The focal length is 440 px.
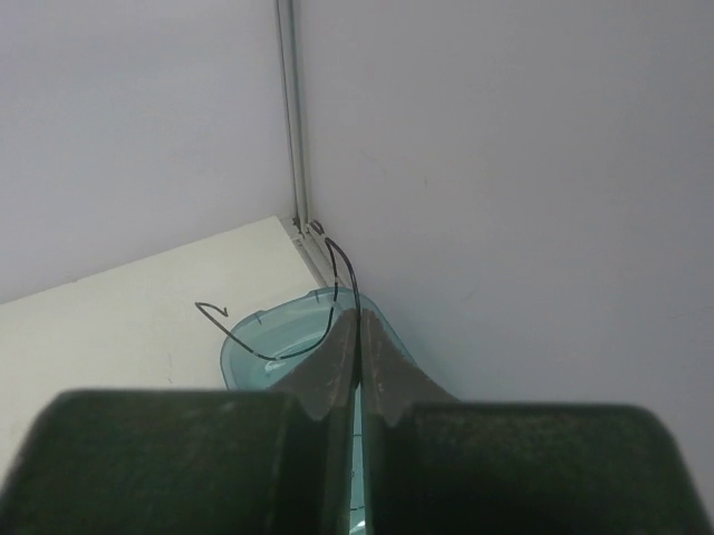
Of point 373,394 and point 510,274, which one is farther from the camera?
point 510,274

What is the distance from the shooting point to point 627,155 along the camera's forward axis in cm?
27.8

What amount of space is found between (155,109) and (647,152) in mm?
678

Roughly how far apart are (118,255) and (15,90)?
330mm

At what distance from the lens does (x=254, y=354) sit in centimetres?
69.0

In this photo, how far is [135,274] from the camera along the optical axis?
2.743ft

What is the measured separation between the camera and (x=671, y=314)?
0.940 ft

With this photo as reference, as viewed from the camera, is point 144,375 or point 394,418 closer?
point 394,418

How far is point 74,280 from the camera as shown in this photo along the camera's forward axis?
0.822 meters

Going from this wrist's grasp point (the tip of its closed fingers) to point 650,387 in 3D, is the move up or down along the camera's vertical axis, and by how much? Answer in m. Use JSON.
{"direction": "down", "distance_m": 0.071}

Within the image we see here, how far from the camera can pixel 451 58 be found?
394 mm

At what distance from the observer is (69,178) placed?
694 millimetres

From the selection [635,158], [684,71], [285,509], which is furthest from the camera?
[635,158]

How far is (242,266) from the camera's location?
858 millimetres

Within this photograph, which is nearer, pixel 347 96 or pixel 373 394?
pixel 373 394

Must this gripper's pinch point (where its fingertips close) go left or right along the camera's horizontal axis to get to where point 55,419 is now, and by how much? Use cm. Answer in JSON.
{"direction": "left", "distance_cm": 2.2}

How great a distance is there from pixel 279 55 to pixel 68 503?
789 millimetres

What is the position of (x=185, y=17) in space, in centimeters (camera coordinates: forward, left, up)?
(61.8, 24.9, 35.8)

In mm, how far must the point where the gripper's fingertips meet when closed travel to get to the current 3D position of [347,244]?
656

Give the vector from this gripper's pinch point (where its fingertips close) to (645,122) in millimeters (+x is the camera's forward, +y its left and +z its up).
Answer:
(112, -175, 106)

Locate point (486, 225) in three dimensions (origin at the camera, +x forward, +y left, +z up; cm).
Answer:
(42.6, -12.5, 4.2)

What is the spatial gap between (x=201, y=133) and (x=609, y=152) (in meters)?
0.657

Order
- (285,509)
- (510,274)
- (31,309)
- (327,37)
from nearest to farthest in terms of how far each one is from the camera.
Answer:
(285,509) < (510,274) < (327,37) < (31,309)

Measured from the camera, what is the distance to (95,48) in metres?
0.593

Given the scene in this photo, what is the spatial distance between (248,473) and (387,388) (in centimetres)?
5.4

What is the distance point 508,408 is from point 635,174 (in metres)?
0.304

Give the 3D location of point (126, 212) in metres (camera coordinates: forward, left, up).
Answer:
(0.781, 0.421, 0.100)
